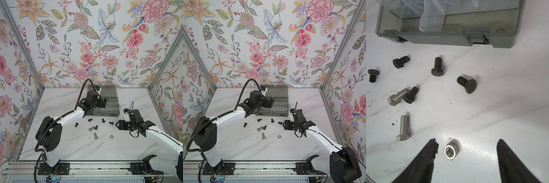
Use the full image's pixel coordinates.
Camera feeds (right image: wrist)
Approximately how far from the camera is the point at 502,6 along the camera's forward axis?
15.4 cm

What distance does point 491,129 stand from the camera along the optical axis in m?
0.168

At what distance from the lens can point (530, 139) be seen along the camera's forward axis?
5.60 inches

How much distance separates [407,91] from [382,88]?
0.359ft

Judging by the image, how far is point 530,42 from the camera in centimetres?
14.3

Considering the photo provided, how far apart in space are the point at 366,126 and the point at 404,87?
7.59 inches

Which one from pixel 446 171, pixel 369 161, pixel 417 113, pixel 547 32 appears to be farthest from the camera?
pixel 369 161

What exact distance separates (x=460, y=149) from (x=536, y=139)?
0.400ft

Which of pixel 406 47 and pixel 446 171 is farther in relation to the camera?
pixel 406 47

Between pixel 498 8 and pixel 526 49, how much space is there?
0.080 m

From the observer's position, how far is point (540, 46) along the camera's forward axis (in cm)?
13.7

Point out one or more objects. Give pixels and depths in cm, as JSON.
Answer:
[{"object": "loose silver nut", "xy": [451, 150], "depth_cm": 19.7}]

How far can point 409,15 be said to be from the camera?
0.826ft

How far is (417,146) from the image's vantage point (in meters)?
0.240

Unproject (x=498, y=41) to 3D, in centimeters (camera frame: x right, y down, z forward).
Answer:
(5.7, -6.4, 13.4)

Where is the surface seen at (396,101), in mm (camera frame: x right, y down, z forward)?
(-145, 22, 261)

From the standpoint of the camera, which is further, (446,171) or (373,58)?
(373,58)

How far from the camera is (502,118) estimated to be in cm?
15.9
